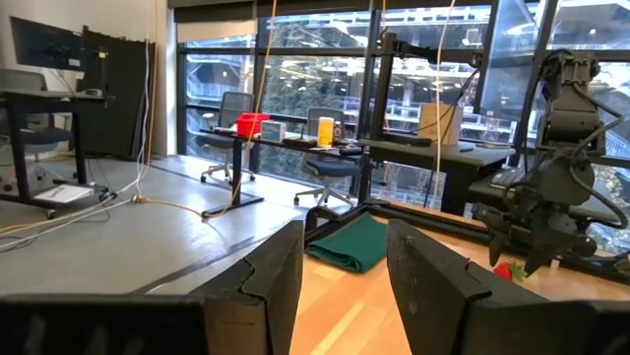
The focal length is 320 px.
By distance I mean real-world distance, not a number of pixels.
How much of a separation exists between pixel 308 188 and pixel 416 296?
3276 mm

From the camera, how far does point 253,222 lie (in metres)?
2.503

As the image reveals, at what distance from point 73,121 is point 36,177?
1.755 ft

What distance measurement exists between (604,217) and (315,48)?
2.981 m

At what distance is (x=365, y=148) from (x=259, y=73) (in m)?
2.686

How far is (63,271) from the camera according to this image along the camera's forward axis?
5.444 feet

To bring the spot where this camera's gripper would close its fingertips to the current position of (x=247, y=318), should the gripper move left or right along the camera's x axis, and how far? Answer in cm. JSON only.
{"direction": "left", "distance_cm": 2.1}

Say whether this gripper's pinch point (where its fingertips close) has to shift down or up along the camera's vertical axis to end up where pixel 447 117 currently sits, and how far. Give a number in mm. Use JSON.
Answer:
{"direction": "up", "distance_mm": 268}

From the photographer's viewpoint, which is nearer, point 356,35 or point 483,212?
point 483,212

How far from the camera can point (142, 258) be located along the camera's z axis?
1.860 metres

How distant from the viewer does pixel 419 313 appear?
7.9 cm

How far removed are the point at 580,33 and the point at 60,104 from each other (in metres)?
3.762

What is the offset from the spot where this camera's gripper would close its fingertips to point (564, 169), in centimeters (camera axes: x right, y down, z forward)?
(32.2, -3.5, 31.5)

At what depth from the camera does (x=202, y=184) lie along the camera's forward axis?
3268mm

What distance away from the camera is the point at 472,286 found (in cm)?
6.3

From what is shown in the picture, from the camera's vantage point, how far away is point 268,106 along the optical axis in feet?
11.802

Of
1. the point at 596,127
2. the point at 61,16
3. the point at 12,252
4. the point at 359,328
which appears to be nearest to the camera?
the point at 359,328

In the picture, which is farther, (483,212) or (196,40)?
(196,40)

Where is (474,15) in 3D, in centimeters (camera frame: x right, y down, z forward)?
(128.7, -135.4, 258.6)

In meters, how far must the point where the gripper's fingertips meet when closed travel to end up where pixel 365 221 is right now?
0.636

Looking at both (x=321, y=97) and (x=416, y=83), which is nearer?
(x=416, y=83)

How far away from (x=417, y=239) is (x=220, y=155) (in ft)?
13.384

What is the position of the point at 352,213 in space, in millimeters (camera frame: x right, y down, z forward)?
(83, 77, 757)

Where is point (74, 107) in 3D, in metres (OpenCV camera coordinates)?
(-1.860, -0.555, 2.408)

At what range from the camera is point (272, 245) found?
8.4cm

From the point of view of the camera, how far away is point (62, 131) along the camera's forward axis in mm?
2589

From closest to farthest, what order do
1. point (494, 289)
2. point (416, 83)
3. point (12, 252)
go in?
1. point (494, 289)
2. point (12, 252)
3. point (416, 83)
